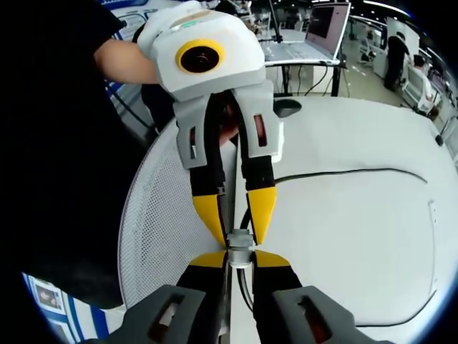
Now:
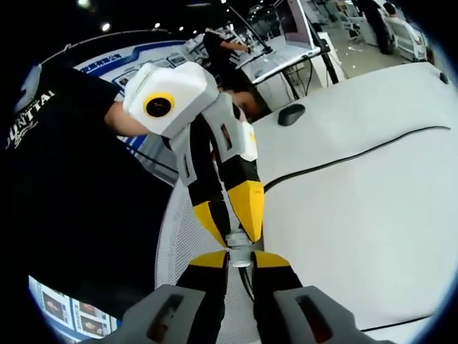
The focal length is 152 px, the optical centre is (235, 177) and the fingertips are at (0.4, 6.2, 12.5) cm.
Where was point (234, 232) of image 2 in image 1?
[239, 232]
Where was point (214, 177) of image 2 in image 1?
[219, 164]
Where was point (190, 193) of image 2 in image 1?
[191, 178]
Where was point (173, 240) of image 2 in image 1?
[141, 214]
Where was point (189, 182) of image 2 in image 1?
[195, 165]
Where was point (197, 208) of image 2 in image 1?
[199, 198]
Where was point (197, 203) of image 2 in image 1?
[201, 193]
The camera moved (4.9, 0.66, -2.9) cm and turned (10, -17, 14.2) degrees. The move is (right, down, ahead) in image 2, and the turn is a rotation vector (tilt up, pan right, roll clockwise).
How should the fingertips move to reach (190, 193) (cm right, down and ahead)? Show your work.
Same point in image 1: (191, 178)
Lens distortion: small
With the camera's turn undone = (191, 178) rotated by (-10, 17, -14.2) degrees = (241, 209)
Shift in x = 241 - 190 = 51 px
Pixels from centre = 241 - 235 = 6 px
Depth = (focal length * move right - pixels from centre * move ahead) / shift = (152 * 4.9 - 6 * (-2.9)) / 51 = (744.8 - (-17.4)) / 51 = 762.2 / 51 = 14.9 cm
Right of the camera = (x - centre x) * depth / focal length = (190 - 235) * 14.9 / 152 = -4.4 cm
Down from the camera = (y - centre y) * depth / focal length = (193 - 177) * 14.9 / 152 = 1.6 cm
From the fingertips = (right, down, depth) - fingertips = (-4.4, 1.6, 14.9) - (0.4, 6.2, 12.5) = (-4.8, -4.6, 2.4) cm
Between the fingers? no
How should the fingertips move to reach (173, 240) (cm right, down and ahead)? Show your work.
Same point in image 1: (141, 214)
Lens distortion: too large to triangulate
Estimated depth: about 24.1 cm
Right of the camera: about -11.1 cm
Down from the camera: about 11.2 cm
From the fingertips = (right, down, depth) - fingertips = (-11.1, 11.2, 24.1) - (0.4, 6.2, 12.5) = (-11.5, 5.0, 11.6) cm
Between the fingers? no
